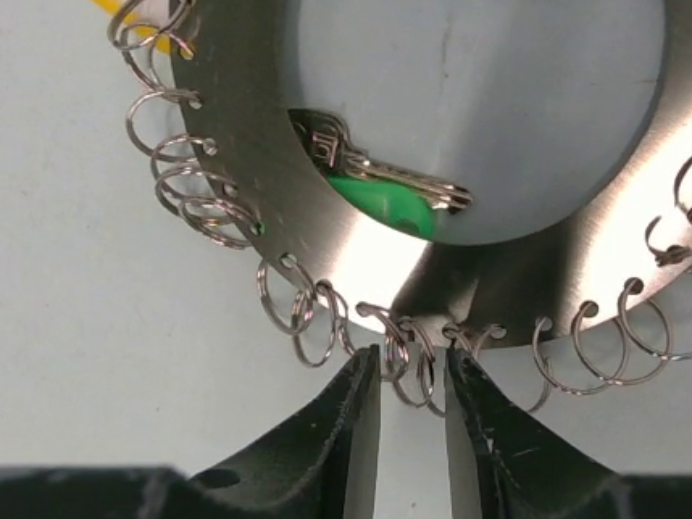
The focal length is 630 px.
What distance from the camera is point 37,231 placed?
205 millimetres

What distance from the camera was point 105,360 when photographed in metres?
0.21

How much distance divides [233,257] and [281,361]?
3.3 cm

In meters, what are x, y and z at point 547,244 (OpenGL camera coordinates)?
(0.047, 0.004, -0.142)

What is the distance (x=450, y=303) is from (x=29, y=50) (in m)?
0.14

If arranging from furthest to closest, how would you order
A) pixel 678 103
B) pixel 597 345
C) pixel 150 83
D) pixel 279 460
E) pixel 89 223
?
pixel 89 223
pixel 150 83
pixel 597 345
pixel 678 103
pixel 279 460

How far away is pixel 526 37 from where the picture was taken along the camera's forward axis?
0.14 meters

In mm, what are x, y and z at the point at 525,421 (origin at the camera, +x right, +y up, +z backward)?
(28, -25, -94)

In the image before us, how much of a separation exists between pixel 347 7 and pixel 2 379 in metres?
0.17

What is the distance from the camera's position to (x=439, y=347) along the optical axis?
0.16m

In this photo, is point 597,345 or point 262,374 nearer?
point 597,345

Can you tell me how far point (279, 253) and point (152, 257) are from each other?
4.8 centimetres

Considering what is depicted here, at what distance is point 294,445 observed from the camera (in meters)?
0.09

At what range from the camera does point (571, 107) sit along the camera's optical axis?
0.466 ft

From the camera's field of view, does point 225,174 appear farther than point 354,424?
Yes

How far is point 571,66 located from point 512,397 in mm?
83

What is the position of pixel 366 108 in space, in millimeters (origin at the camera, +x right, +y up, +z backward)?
(5, 37, -156)

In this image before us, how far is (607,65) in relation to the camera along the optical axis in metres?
0.14

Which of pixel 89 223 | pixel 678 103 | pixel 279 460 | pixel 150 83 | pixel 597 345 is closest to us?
pixel 279 460

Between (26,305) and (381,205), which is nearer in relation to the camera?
(381,205)

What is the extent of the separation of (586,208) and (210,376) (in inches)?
4.75

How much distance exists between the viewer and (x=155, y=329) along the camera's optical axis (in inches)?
7.81

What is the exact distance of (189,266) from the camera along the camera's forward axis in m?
0.19
